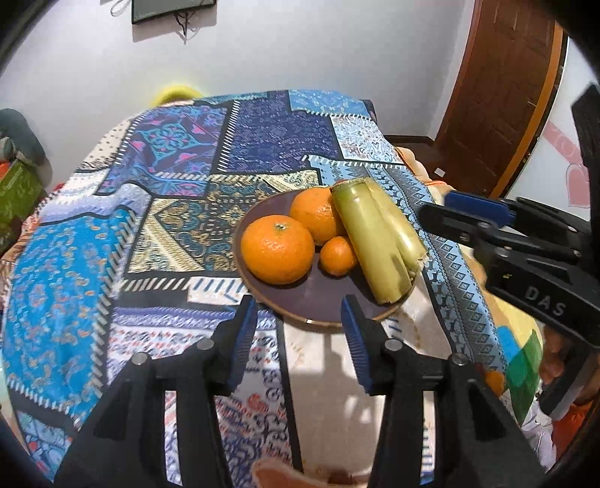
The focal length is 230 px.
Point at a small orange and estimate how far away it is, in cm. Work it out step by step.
Pixel: (278, 246)
Edges: (240, 250), (314, 250)
Span in the image = 314 - 240 = 74 px
Real span ~ 6.1 cm
Depth = focal length * real span / span in the image = 230 * 6.1 / 74 = 19.0 cm
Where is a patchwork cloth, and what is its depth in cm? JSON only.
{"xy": [126, 266], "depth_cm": 19.3}
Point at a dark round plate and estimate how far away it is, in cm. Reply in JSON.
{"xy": [311, 300], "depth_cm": 19.2}
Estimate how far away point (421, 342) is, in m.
0.185
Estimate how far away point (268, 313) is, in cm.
19.2
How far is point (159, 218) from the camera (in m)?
0.246
